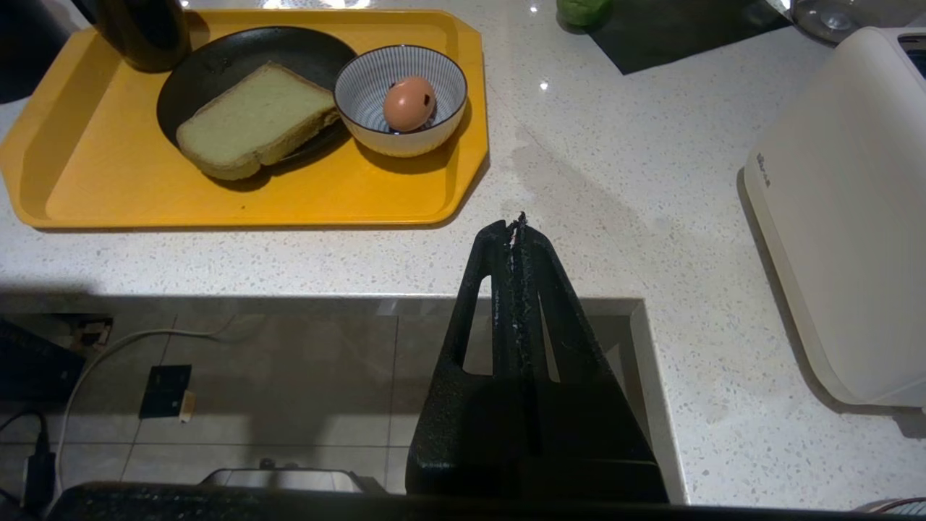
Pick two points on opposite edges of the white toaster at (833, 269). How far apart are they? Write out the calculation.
Real size ≈ 23.6 cm
Opposite edges: (833, 51), (833, 397)
Size in pixels = 397 - 51 = 346 px
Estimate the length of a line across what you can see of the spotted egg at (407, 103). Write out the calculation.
Real size ≈ 4.8 cm
Opposite edges: (383, 109), (436, 98)
Size in pixels = sqrt((436 - 383)^2 + (109 - 98)^2) = 54 px
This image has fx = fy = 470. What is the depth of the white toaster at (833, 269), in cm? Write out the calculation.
Distance from the camera = focal length * real size / size in pixels = 470 * 23.6 / 346 = 32.1 cm
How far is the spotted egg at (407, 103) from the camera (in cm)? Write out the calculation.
Distance from the camera = focal length * real size / size in pixels = 470 * 4.8 / 54 = 41.8 cm
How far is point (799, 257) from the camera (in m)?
0.349
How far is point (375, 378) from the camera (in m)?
1.210
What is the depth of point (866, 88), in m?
0.297
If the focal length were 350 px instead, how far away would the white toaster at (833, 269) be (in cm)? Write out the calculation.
Distance from the camera = focal length * real size / size in pixels = 350 * 23.6 / 346 = 23.9 cm
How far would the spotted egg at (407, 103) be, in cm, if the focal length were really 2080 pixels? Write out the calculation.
Distance from the camera = focal length * real size / size in pixels = 2080 * 4.8 / 54 = 184.9 cm
